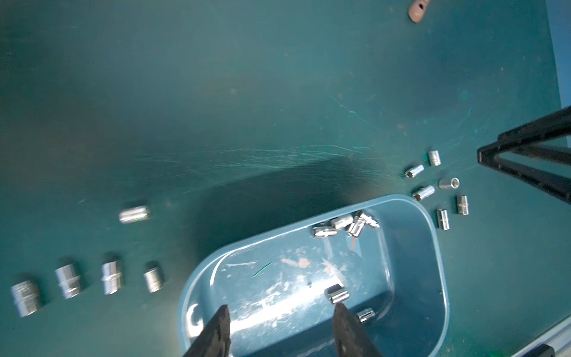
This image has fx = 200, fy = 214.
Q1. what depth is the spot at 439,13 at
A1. 283 millimetres

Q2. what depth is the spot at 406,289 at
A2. 241 millimetres

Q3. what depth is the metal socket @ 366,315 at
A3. 243 millimetres

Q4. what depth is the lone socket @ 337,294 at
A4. 238 millimetres

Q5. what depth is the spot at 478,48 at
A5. 302 millimetres

